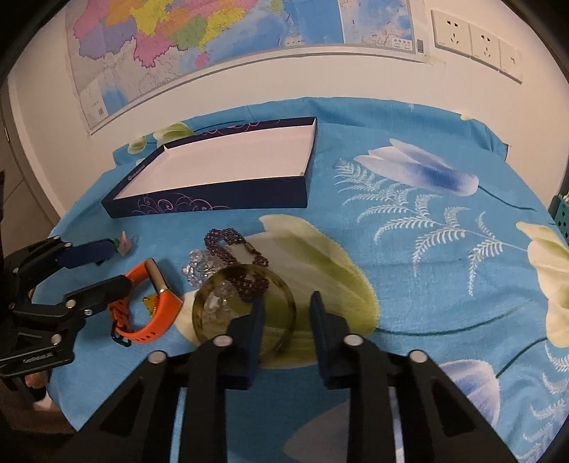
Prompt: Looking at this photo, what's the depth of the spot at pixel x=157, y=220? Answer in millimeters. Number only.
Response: 218

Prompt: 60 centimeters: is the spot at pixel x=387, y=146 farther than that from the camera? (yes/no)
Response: no

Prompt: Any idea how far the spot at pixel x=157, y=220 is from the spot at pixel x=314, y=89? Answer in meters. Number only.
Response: 0.351

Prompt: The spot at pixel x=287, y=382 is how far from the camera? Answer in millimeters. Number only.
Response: 98

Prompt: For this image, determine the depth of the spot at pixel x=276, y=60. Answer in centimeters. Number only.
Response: 29.4

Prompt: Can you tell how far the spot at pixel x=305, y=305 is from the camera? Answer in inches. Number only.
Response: 5.0

